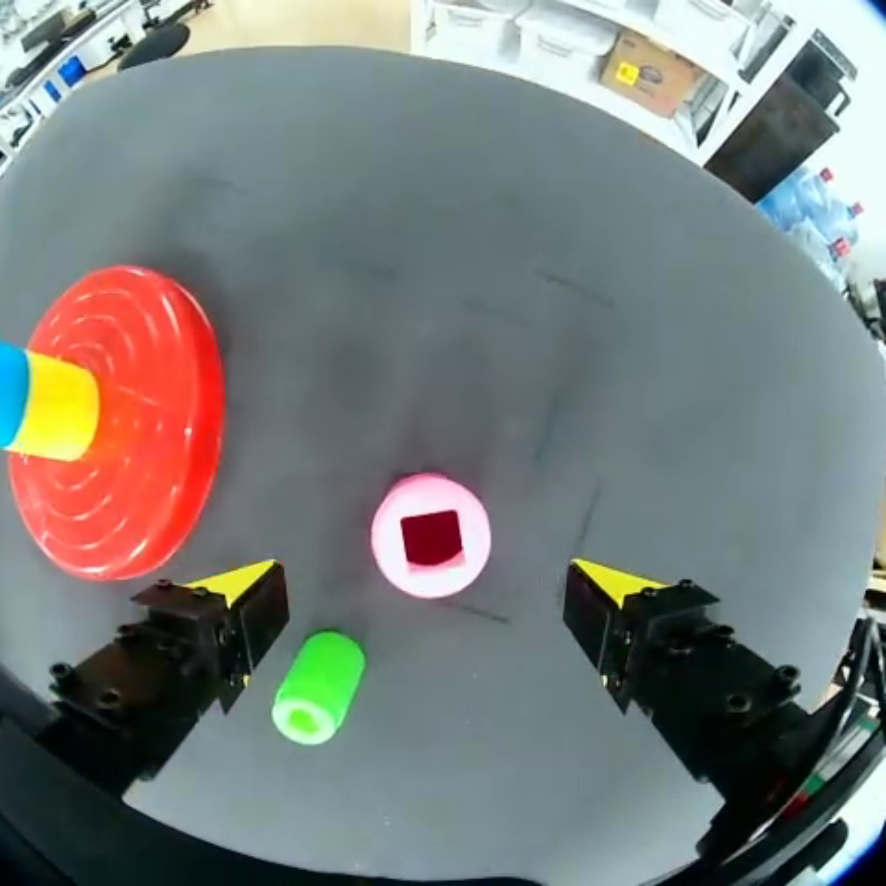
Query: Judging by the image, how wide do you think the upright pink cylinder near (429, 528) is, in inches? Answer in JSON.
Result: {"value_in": 1.3}
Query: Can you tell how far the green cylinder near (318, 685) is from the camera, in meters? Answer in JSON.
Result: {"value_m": 0.111}
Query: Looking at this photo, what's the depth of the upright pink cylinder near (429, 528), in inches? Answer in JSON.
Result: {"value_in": 4.4}
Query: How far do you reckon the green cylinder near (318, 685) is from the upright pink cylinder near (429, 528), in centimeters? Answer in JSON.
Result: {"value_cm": 7.3}
